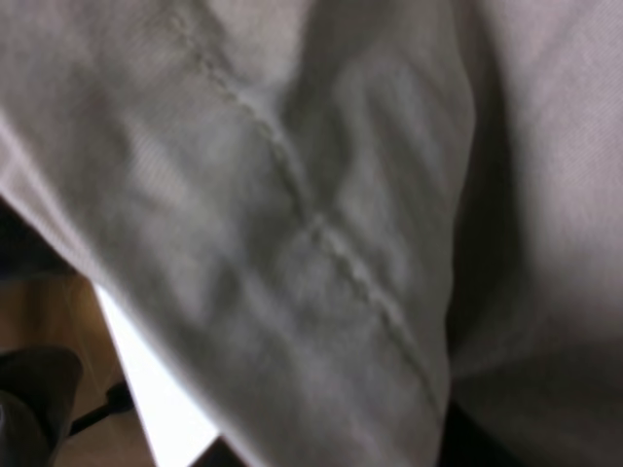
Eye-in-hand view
**Question:** please estimate depth for pixel (x=192, y=425)
Round it.
**Answer:** 0.21 m

**Question:** Pixel (x=192, y=425) and pixel (x=176, y=440): distance? Round it.
**Answer:** 0.01 m

**Question:** the depth at pixel (x=176, y=440)? Round it.
**Answer:** 0.21 m

